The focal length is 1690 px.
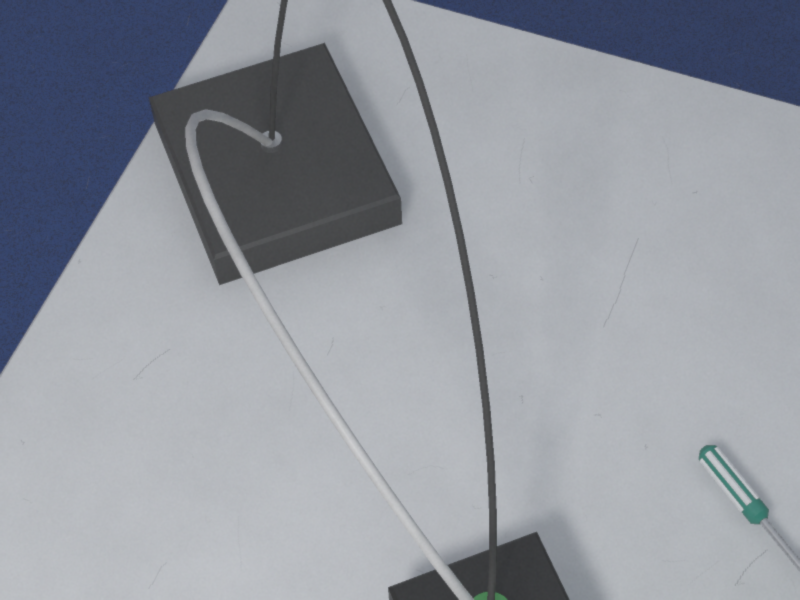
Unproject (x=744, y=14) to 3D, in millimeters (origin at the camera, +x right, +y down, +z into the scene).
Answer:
(401, -333, 1965)

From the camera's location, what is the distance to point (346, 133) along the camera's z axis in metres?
0.995

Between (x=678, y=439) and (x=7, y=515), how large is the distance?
361mm

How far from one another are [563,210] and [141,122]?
997mm

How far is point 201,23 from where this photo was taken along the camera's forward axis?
6.503 ft

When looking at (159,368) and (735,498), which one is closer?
(735,498)

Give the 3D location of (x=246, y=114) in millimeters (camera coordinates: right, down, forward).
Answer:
(-91, -111, 1005)

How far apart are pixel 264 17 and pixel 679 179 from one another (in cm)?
28.9

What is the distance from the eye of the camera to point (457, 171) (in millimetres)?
1014

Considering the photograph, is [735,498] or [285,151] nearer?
[735,498]

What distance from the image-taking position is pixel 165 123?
1003mm

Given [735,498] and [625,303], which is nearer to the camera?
[735,498]

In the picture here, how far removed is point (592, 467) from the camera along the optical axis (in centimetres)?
90.2

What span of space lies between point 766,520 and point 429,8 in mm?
408

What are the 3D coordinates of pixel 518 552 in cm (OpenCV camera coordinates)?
(5.8, 12.3, 82.4)

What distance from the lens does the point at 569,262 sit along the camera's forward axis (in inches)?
38.41

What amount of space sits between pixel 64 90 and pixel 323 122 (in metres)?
1.000

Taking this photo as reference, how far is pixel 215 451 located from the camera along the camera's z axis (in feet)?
3.000

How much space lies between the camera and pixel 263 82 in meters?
1.018

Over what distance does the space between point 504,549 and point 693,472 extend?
0.132 m

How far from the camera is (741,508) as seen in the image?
87.7 cm
